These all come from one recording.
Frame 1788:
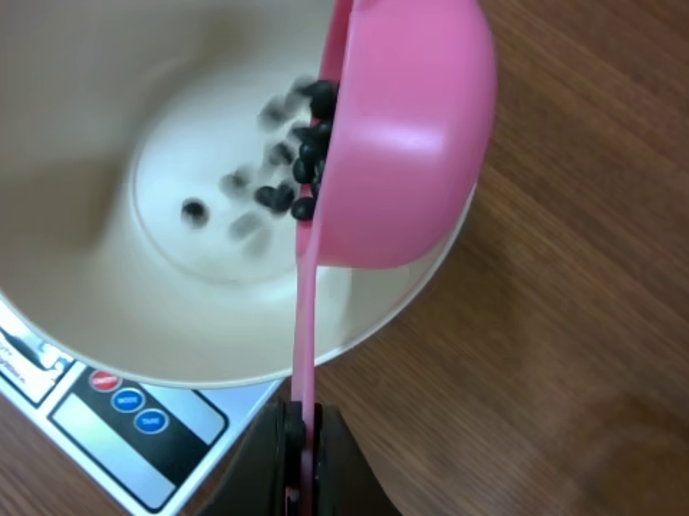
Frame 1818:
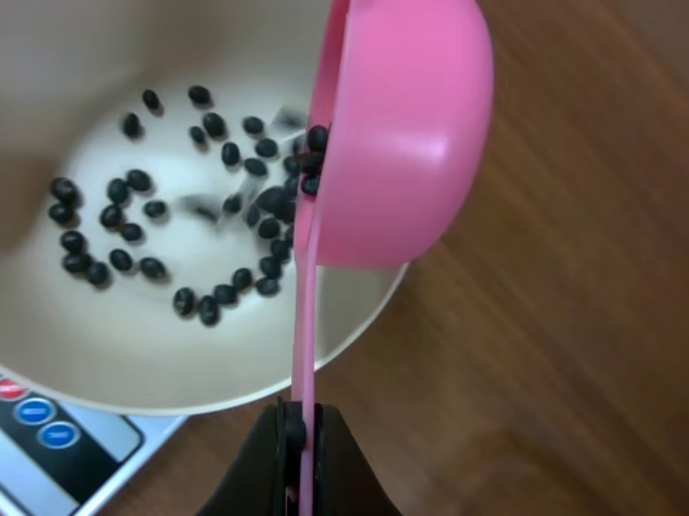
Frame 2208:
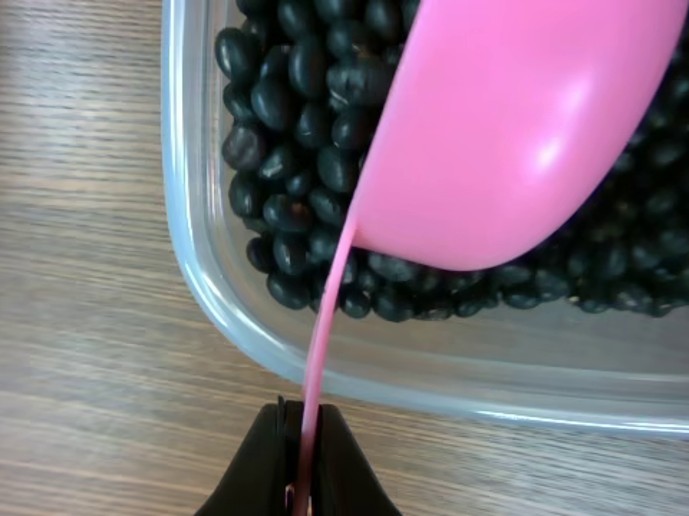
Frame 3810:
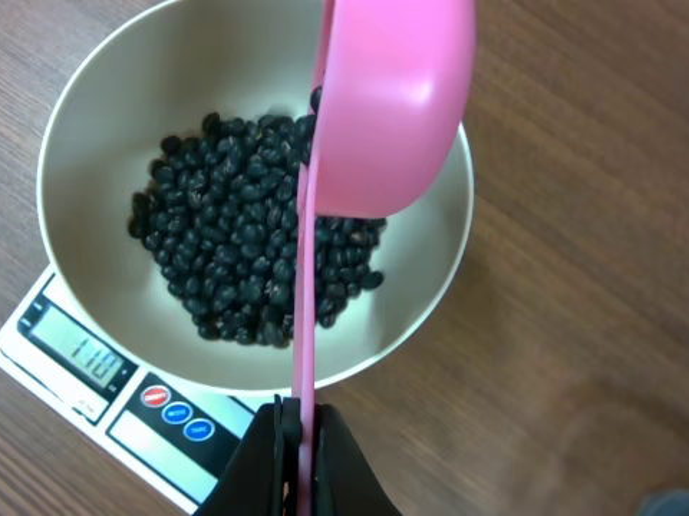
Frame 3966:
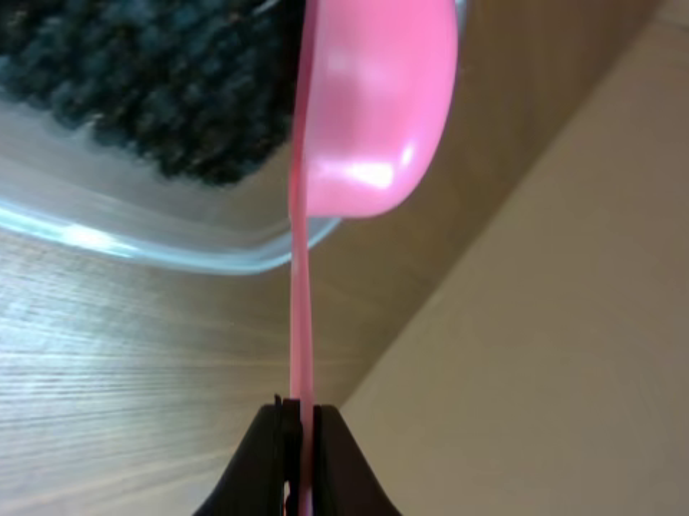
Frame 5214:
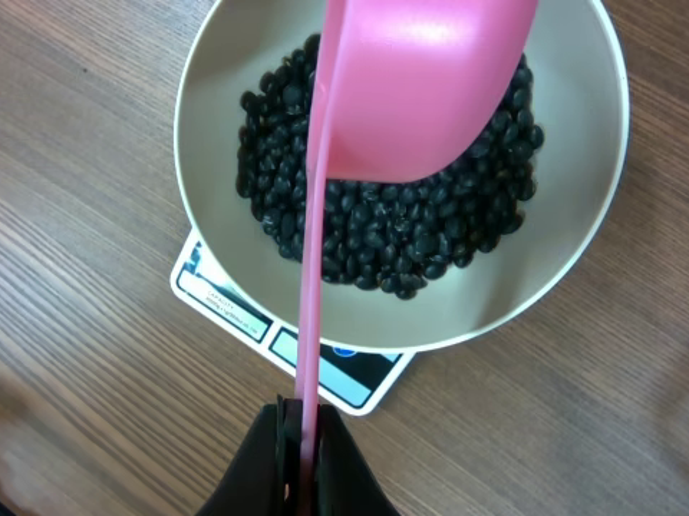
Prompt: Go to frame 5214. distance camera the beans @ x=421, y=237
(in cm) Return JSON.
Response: {"result_cm": 22.2}

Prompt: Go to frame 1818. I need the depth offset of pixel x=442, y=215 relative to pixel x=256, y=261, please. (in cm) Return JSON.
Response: {"result_cm": -9.4}

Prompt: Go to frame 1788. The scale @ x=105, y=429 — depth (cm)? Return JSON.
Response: {"result_cm": 20.0}

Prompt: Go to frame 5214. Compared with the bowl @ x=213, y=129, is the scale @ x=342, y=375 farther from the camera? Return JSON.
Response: {"result": true}

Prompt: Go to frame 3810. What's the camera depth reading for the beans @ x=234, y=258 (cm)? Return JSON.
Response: {"result_cm": 21.5}

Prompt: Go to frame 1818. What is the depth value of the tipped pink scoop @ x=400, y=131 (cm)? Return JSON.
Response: {"result_cm": 9.8}

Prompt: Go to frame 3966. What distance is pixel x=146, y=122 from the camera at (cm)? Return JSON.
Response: {"result_cm": 13.5}

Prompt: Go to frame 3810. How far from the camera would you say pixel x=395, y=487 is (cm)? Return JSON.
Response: {"result_cm": 26.1}

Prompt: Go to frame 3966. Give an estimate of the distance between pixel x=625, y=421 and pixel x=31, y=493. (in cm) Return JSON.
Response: {"result_cm": 51.6}

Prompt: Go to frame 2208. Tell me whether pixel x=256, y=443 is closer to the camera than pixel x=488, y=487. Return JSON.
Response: {"result": true}

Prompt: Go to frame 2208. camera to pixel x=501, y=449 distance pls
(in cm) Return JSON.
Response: {"result_cm": 18.6}

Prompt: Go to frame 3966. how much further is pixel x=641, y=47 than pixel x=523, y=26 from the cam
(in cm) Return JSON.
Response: {"result_cm": 20.1}

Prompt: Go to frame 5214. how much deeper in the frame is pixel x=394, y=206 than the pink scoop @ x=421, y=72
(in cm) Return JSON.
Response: {"result_cm": 12.9}

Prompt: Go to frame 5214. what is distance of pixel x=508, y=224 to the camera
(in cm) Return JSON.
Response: {"result_cm": 22.1}

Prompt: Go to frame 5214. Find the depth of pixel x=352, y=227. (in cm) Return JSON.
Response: {"result_cm": 23.0}

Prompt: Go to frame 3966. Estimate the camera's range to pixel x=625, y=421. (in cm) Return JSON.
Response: {"result_cm": 48.6}

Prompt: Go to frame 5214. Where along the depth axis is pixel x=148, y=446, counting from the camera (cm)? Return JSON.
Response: {"result_cm": 33.1}

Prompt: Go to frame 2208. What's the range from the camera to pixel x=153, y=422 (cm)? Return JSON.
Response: {"result_cm": 18.6}

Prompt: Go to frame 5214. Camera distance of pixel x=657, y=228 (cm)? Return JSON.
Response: {"result_cm": 26.3}

